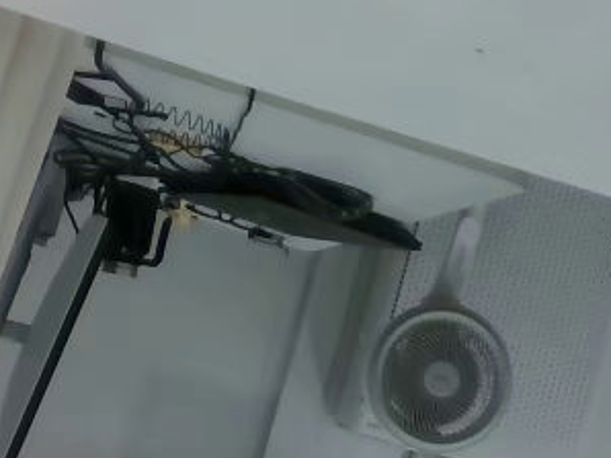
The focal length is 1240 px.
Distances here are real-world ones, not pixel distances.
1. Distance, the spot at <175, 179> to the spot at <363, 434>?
About 3.5 ft.
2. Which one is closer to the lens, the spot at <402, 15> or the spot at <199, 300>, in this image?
Looks like the spot at <402, 15>.
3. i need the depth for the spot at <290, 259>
Close to 8.2 ft.
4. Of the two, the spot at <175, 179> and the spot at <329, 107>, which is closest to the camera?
It looks like the spot at <329, 107> is nearer.
